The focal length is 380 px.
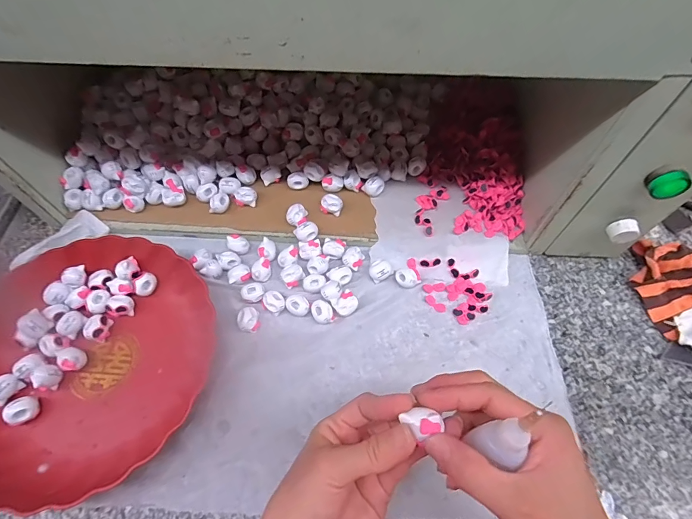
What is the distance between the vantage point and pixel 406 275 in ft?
1.358

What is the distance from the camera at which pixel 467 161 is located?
46.4 cm

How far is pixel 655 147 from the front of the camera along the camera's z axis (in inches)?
11.64

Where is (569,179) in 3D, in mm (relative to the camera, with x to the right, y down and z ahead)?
(206, -74, 348)

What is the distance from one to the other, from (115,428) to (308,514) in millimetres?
244

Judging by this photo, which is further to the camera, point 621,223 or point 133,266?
point 133,266

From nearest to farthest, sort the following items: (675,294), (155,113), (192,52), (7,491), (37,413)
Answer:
(192,52) → (7,491) → (37,413) → (675,294) → (155,113)

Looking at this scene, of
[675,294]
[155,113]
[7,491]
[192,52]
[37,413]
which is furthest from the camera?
[155,113]

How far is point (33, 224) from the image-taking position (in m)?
0.474

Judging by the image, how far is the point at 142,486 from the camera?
0.334m

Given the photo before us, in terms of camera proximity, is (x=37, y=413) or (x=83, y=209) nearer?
(x=37, y=413)

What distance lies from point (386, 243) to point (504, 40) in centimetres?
24.6

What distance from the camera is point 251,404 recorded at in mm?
361

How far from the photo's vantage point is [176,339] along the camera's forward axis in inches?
15.51

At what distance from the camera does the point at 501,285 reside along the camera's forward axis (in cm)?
42.4

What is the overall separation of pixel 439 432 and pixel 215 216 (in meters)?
0.358

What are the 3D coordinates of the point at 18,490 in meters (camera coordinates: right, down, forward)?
(-0.270, 0.190, 0.311)

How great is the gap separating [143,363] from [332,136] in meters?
0.332

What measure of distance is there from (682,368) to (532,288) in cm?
15.8

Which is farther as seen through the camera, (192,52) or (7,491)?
(7,491)

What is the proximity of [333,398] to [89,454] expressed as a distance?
8.86 inches

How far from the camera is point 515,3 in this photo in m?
0.213

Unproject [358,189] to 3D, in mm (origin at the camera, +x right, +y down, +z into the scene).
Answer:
(16, -87, 467)
